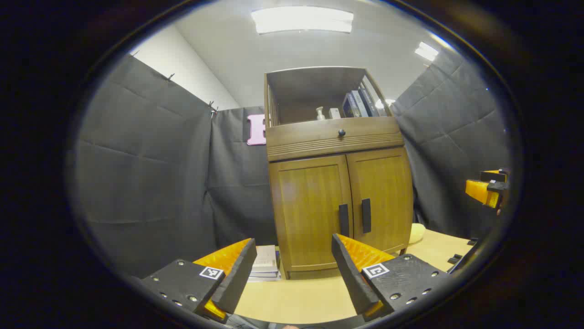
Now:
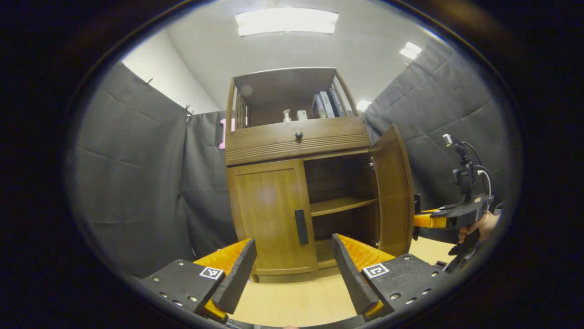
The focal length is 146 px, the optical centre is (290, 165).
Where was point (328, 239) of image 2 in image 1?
hidden
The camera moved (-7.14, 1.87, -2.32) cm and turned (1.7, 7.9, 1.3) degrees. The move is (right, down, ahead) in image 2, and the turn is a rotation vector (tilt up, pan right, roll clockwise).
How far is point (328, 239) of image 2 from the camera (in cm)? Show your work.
Same point in image 1: hidden, so can't triangulate
Estimated depth ≈ 81.2 cm
